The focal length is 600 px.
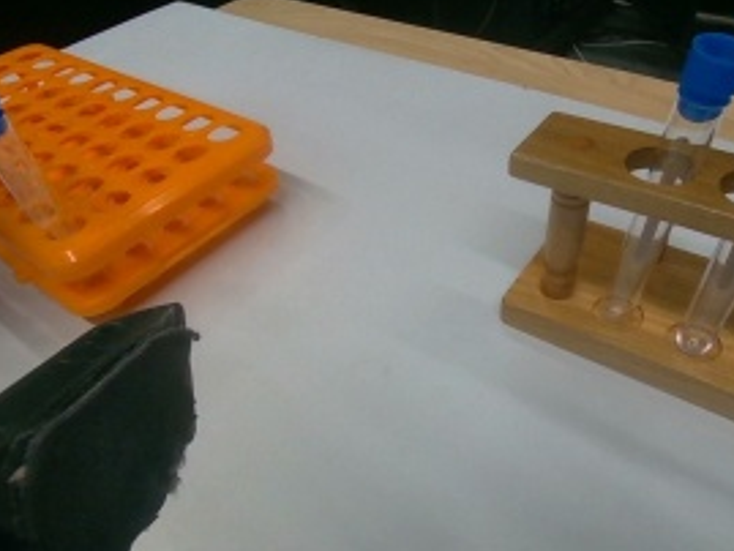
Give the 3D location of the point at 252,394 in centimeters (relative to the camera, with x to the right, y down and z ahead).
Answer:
(-4.6, 4.9, 24.6)

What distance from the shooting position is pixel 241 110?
0.432 metres

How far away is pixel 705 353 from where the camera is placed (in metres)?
0.208

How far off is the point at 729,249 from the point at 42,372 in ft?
0.617

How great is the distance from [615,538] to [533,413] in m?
0.053

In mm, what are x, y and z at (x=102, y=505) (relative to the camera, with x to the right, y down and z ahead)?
(-29, 25, 67)

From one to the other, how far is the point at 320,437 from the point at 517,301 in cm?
9.6

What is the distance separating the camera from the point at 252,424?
236mm

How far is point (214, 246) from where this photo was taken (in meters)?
0.321

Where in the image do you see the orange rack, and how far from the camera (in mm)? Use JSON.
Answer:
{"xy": [129, 159], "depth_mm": 306}

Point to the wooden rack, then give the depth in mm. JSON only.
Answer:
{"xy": [727, 200], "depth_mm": 166}

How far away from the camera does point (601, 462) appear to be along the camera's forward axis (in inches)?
7.90

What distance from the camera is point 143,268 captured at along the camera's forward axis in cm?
28.2

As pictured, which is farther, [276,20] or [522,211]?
[276,20]

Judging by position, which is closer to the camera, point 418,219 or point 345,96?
point 418,219

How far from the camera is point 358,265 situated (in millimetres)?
295

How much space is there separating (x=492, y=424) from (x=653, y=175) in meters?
0.105

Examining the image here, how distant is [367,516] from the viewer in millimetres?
200

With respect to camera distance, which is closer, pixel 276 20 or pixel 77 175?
pixel 77 175
